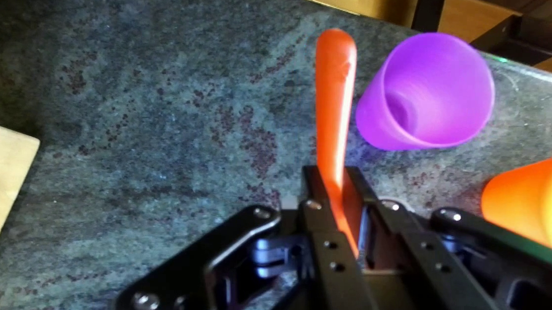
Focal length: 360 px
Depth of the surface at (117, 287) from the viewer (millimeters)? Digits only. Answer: 279
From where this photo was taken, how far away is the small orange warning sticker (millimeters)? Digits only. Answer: not in frame
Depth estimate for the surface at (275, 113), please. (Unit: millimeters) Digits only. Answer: 312
